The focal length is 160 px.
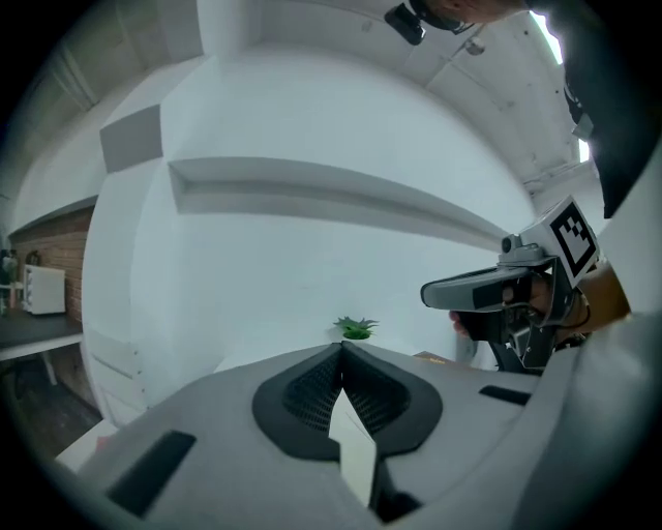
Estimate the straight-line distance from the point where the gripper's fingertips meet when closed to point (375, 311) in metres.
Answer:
0.61

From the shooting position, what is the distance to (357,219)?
69.4cm

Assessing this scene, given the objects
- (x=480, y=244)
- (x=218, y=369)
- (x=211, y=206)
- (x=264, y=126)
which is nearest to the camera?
(x=218, y=369)

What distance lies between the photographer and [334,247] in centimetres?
64.9

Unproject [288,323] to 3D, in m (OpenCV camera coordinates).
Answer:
(-0.178, 0.223, 0.563)

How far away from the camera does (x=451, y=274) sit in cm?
85.1

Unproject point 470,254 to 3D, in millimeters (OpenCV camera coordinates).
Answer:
(1005, -81, 948)

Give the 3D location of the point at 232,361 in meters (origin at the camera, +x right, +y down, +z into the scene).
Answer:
(-0.372, 0.352, 0.454)

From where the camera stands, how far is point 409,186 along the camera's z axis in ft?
2.00

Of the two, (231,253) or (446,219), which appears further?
(446,219)

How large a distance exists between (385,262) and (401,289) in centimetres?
16.0

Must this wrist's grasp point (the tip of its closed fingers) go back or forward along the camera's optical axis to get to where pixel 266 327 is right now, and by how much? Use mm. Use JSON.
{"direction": "forward", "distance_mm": 428}

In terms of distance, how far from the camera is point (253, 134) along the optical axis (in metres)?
0.44

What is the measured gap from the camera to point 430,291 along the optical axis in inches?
6.03

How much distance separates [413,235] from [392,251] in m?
0.18

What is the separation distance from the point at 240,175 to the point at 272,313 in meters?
0.56

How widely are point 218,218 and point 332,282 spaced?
52.9cm

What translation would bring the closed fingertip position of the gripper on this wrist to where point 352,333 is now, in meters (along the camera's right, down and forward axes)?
(0.058, 0.207, 0.450)

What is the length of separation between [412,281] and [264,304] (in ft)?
2.27

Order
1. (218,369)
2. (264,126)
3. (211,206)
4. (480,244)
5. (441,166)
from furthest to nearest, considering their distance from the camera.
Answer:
(480,244) → (441,166) → (211,206) → (264,126) → (218,369)

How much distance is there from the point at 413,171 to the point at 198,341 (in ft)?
3.84

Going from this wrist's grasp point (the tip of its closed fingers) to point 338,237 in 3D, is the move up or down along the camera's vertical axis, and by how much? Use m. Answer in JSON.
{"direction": "up", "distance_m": 0.171}

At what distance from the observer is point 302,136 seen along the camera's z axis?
494 millimetres

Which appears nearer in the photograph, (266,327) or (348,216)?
(266,327)

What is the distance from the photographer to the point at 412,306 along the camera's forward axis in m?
0.73

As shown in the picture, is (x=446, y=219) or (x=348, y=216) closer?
(x=348, y=216)

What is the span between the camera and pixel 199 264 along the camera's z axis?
0.49 meters
